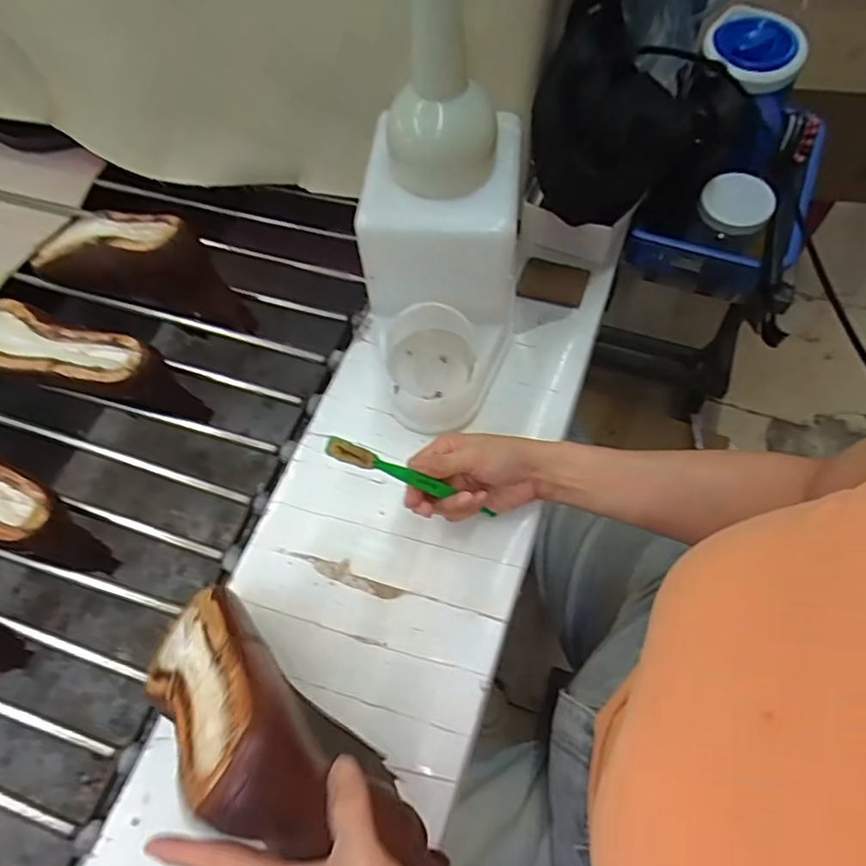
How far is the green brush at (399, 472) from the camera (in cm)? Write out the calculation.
Edges: (326, 444), (455, 495)
True size across the line of sight ≈ 11.0 cm
Size in the image = sqrt((455 - 326)^2 + (495 - 444)^2) = 139 px
Focal length ≈ 600 px
Depth = focal length * true size / size in the image = 600 * 11.0 / 139 = 47.5 cm
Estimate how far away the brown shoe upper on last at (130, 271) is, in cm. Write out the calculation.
Edges: (30, 263), (256, 322)
True size across the line of sight ≈ 26.4 cm
Size in the image = sqrt((256 - 30)^2 + (322 - 263)^2) = 234 px
Depth = focal length * true size / size in the image = 600 * 26.4 / 234 = 67.7 cm
